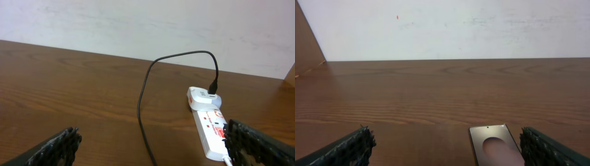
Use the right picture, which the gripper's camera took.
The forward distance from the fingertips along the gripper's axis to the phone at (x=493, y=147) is twelve centimetres.
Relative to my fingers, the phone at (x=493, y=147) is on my right.
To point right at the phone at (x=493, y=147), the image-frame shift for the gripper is down.
